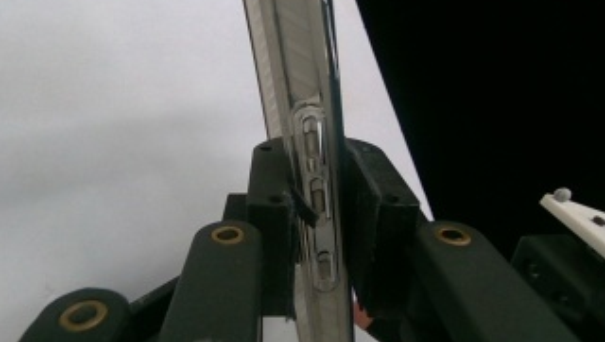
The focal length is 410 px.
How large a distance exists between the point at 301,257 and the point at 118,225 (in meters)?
0.118

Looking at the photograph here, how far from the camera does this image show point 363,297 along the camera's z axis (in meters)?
0.086

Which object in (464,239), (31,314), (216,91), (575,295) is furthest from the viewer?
(216,91)

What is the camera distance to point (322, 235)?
0.092 m

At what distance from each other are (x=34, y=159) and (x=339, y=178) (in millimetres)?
134

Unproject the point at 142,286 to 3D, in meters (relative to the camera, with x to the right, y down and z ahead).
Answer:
(-0.072, 0.052, 0.181)

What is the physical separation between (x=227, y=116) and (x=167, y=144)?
53 mm

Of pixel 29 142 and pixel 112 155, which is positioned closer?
pixel 29 142

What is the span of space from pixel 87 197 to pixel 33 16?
8.3 cm

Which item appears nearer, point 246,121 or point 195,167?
point 195,167

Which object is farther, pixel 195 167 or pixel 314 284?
pixel 195 167

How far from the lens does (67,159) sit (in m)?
0.167

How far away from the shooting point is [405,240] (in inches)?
3.19

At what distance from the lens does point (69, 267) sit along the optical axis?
0.157m

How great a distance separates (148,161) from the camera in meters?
0.199

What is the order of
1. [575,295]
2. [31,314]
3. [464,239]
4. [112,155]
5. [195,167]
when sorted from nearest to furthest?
1. [464,239]
2. [31,314]
3. [575,295]
4. [112,155]
5. [195,167]

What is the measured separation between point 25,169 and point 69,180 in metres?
0.017

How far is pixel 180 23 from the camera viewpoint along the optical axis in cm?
23.9

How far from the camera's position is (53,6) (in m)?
0.178

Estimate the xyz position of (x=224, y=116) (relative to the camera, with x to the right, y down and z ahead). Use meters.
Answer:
(-0.049, -0.034, 0.250)

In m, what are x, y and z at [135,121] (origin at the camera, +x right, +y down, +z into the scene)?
(-0.083, -0.024, 0.199)

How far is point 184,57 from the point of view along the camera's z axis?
9.28 inches

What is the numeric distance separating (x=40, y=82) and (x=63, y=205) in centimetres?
5.4
